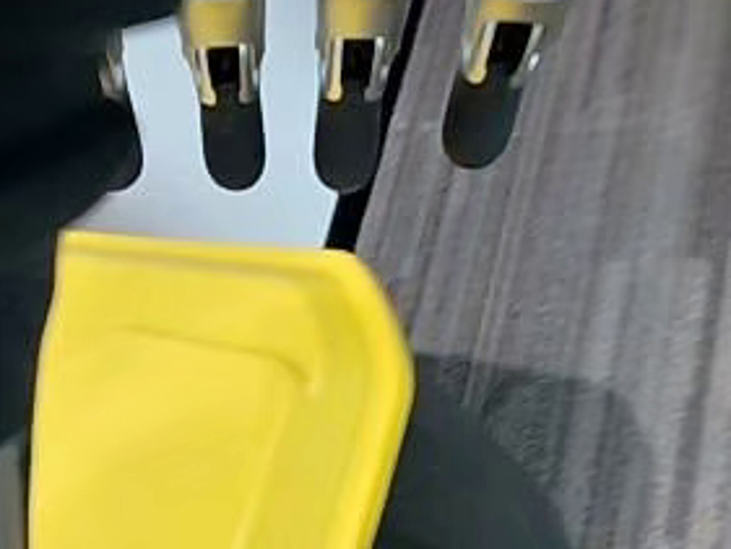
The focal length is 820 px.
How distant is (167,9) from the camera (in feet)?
0.231

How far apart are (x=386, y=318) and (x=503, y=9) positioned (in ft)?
0.745

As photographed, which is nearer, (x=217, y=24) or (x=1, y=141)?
(x=1, y=141)

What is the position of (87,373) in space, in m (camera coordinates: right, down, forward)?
(-0.142, 0.051, 0.402)

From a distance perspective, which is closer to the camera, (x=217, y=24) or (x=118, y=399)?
(x=217, y=24)

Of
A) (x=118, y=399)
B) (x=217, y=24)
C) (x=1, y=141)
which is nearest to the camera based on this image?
(x=1, y=141)

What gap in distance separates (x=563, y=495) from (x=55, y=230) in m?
0.680

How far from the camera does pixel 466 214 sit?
858 millimetres

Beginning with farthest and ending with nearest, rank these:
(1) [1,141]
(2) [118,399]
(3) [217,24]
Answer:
1. (2) [118,399]
2. (3) [217,24]
3. (1) [1,141]

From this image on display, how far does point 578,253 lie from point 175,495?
0.529m

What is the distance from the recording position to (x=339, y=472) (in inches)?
12.70

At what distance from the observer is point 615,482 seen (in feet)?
2.233

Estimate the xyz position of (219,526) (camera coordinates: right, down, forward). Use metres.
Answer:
(-0.059, 0.106, 0.330)

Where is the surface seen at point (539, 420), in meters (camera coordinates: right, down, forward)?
(0.143, 0.125, 0.729)

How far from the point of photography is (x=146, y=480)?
355mm

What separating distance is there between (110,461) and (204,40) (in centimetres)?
26.9

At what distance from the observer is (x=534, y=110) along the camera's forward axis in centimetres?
88.2

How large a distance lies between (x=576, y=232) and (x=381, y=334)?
48.9 cm

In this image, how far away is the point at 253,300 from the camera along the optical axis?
38.0 centimetres

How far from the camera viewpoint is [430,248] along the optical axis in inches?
33.81

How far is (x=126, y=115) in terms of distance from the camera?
0.073 meters

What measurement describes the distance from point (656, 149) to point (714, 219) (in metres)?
0.088
